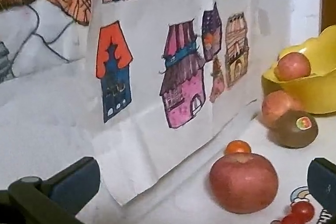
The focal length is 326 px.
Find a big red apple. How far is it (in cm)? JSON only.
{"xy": [243, 184], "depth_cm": 30.9}
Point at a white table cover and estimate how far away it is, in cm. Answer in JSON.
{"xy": [183, 211], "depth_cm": 33.2}
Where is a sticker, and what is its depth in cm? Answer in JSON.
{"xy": [305, 123], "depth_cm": 44.3}
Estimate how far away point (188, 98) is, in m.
0.369
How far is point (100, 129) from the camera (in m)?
0.264
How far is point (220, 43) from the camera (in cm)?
42.4
